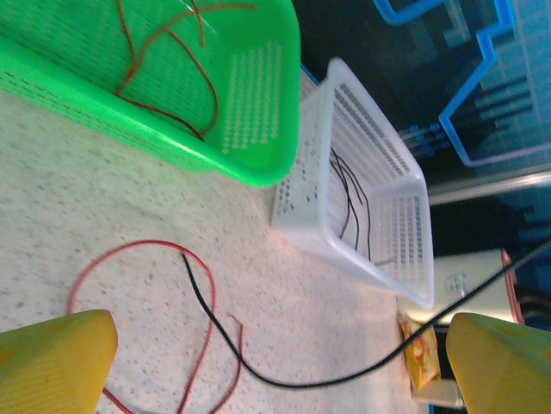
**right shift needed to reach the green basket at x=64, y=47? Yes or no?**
no

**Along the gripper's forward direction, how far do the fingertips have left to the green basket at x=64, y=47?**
224 mm

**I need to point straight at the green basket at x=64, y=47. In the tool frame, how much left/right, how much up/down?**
175 mm to the left / 65 mm up

